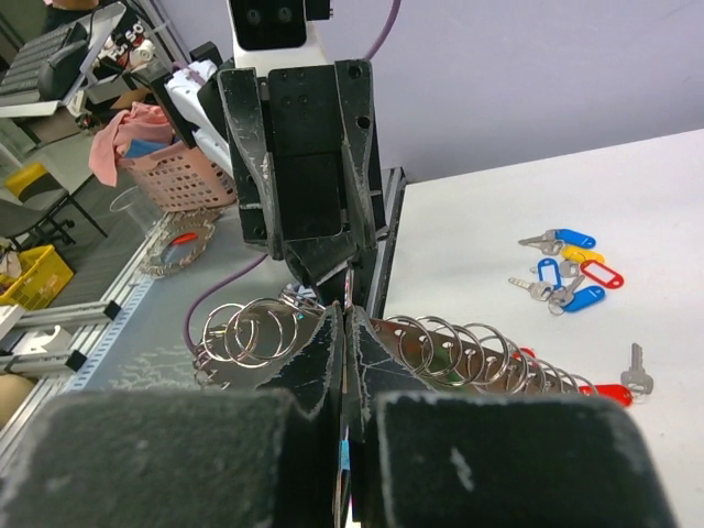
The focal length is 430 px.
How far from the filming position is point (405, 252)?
627 millimetres

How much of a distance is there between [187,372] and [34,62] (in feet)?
1.937

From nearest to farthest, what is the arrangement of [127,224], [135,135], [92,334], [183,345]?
[183,345] < [92,334] < [135,135] < [127,224]

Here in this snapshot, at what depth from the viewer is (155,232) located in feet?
3.116

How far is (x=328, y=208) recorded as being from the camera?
0.827 feet

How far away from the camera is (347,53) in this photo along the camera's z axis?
26.06 inches

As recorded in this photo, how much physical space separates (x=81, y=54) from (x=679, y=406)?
82.0 cm

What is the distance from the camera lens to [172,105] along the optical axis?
535 millimetres

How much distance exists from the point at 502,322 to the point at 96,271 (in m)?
2.861

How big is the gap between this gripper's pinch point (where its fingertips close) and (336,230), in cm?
11.2

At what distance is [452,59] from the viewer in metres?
0.640

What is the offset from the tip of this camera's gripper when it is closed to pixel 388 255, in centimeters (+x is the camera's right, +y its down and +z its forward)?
(5.6, -3.1, 48.3)

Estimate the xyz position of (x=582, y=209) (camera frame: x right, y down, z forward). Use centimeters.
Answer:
(30.2, -7.3, 55.9)

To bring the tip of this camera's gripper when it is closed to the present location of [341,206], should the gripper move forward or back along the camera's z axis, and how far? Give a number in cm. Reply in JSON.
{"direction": "forward", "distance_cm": 10.3}

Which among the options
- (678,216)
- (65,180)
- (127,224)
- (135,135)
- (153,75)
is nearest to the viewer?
(678,216)

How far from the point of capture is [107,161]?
877 millimetres

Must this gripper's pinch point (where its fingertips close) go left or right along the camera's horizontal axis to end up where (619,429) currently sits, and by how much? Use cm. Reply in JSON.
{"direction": "right", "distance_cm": 2.3}

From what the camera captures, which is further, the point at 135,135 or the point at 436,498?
the point at 135,135

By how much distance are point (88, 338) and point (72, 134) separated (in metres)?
4.800

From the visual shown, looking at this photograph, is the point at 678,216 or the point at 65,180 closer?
the point at 678,216

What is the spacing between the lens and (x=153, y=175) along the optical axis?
2.902 feet

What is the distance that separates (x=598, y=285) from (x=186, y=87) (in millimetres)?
513

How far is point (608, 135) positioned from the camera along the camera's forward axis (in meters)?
0.667

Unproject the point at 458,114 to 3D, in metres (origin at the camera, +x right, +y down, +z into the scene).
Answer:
(0.174, -0.246, 0.699)

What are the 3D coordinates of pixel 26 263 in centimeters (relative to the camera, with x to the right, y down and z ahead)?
(-209.2, -1.2, 273.6)

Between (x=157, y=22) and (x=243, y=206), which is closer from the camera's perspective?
(x=243, y=206)

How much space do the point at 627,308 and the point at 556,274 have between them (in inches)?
3.25
